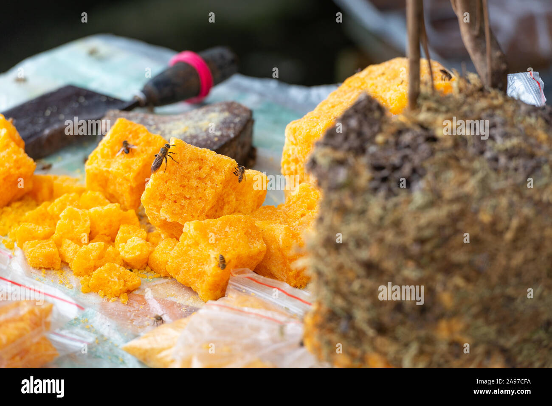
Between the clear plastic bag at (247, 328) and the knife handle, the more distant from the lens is the knife handle.
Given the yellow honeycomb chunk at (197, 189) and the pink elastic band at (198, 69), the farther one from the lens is the pink elastic band.
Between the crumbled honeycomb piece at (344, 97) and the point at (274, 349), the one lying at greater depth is the crumbled honeycomb piece at (344, 97).
